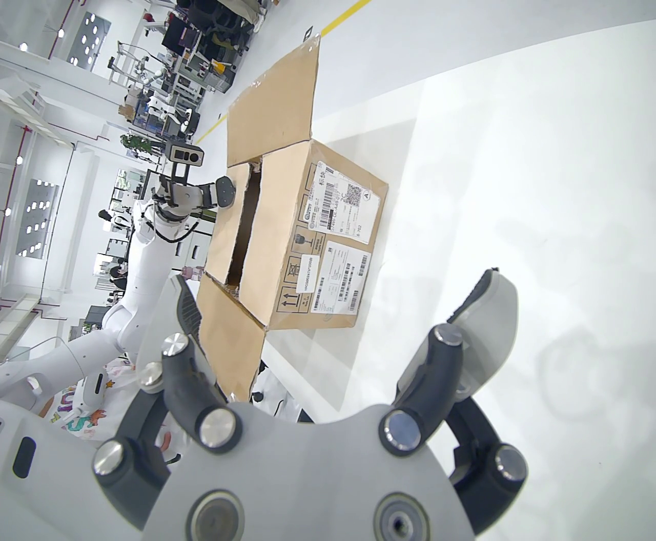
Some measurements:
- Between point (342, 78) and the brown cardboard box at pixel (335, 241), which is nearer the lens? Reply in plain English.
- The brown cardboard box at pixel (335, 241) sits closer.
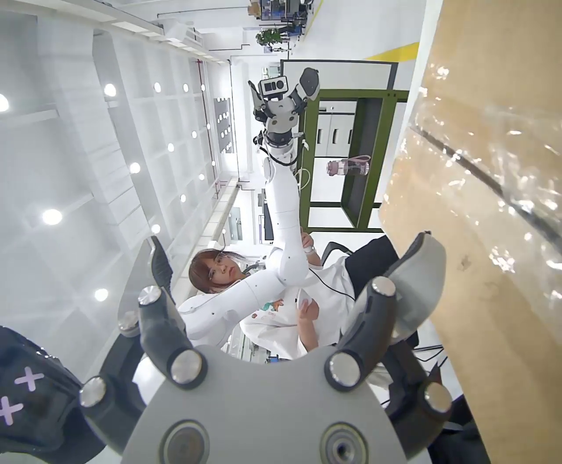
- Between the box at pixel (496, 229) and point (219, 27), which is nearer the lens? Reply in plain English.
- The box at pixel (496, 229) sits closer.
